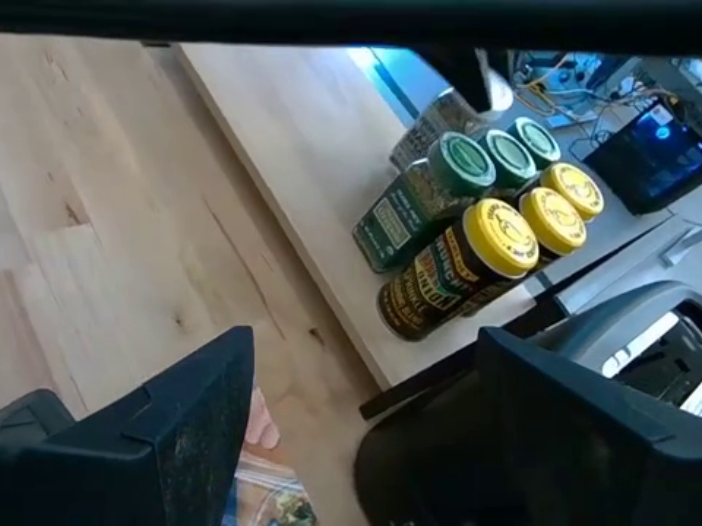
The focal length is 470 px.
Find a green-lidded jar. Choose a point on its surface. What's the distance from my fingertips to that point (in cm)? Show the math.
Where the fingertips would meet: at (367, 345), depth ≈ 10.9 cm
Green-lidded jar: at (442, 183), depth ≈ 29.8 cm
Ahead = object depth - fingertip depth = 29.8 - 10.9 = 18.9 cm
Right of the fingertips ≈ 6.6 cm
Down from the fingertips ≈ -7.0 cm
Distance = √(ahead² + right² + down²) = √(18.9² + 6.6² + (-7.0)²) = 21.2 cm
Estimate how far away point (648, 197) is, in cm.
271.1
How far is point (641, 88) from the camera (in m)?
2.88
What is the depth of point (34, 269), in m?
0.30
